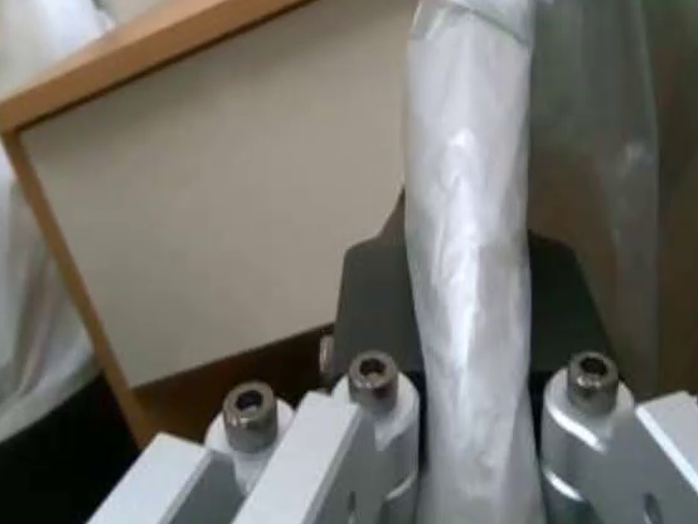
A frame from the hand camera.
How much distance separates the camera from pixel (455,23)? In inches, please. No need to be exact.
=> around 3 inches
How much distance separates the camera from pixel (382,112)? In inches, please. No need to be exact.
=> around 13 inches
How much distance separates the camera from pixel (334,151)? In inches, please. No need to be exact.
=> around 14 inches
How much distance separates the camera from pixel (256,51)? In inches, please. No need to be exact.
=> around 13 inches
How much distance separates the camera from pixel (25,183)? In inches, please. No need to be exact.
=> around 15 inches
How much distance separates the camera from pixel (325,3)? In inches, please. No need to be exact.
=> around 12 inches
what is distance between pixel (382,112) and pixel (256,51)
In inches, please. No need to be exact.
=> around 3 inches
